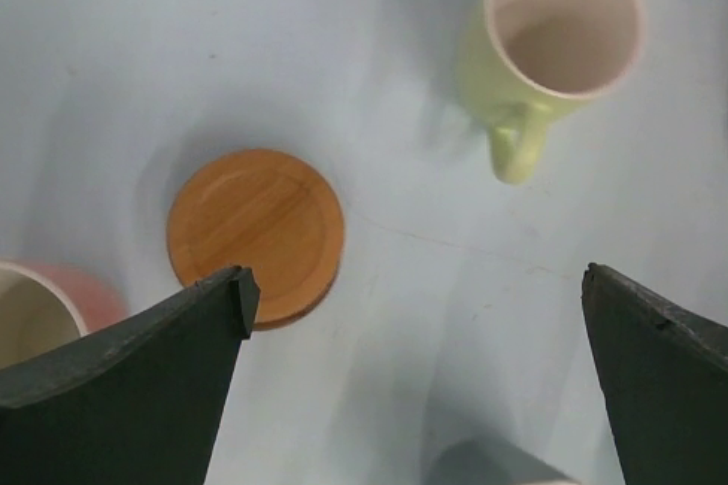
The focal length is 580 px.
A stop to keep the yellow-green mug from being dragged toward the gripper should go on which side of the yellow-green mug, left or right, in the camera's view?
Answer: left
If the gripper moved left, as seen from its wrist camera, would that carry it toward the yellow-green mug?
Answer: no
